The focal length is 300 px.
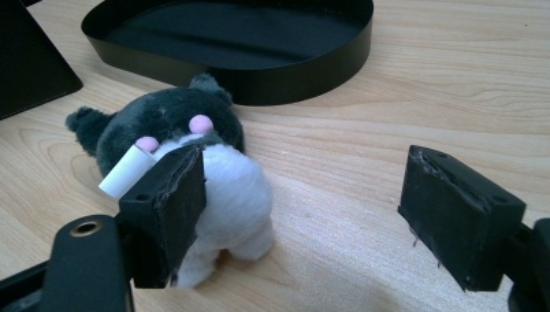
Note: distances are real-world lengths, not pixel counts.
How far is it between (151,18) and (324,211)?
1.058 feet

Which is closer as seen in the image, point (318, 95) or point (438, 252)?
point (438, 252)

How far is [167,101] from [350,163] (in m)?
0.100

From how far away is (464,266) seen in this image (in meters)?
0.070

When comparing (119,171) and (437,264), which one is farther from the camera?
(437,264)

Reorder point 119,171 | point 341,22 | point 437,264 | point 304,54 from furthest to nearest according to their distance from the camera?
point 341,22 → point 304,54 → point 437,264 → point 119,171

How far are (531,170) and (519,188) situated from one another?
1.4 centimetres

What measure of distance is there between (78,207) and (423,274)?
183 mm

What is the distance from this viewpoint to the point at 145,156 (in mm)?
91

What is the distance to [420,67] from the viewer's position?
20.9 centimetres

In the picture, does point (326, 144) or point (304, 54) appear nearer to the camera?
point (326, 144)

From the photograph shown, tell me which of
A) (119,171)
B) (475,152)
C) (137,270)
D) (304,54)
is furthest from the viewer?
(304,54)

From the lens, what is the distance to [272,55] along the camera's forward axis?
0.247m

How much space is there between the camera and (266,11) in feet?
1.006

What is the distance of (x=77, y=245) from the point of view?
0.188 ft

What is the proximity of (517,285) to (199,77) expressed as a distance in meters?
0.186

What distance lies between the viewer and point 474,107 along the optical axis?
176mm

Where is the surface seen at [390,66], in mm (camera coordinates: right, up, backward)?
(85, 66, -216)

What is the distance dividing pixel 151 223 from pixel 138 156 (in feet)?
0.119

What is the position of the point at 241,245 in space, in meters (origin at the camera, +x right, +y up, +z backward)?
(-0.013, -0.036, -0.119)

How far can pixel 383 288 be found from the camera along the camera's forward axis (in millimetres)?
119

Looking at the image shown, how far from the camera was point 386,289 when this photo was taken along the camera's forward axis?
0.388 ft

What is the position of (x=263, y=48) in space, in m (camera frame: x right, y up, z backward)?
(-0.010, 0.093, -0.257)
